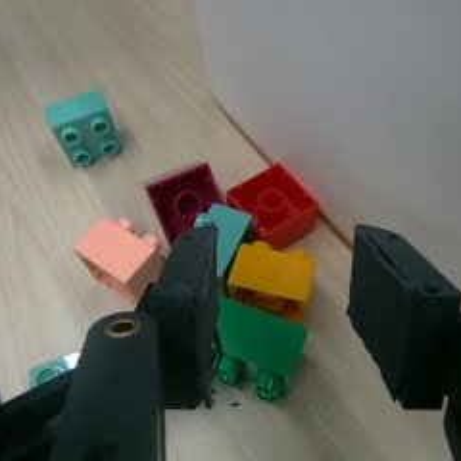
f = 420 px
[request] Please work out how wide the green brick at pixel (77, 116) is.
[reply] About 30mm
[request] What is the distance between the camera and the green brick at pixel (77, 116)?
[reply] About 219mm
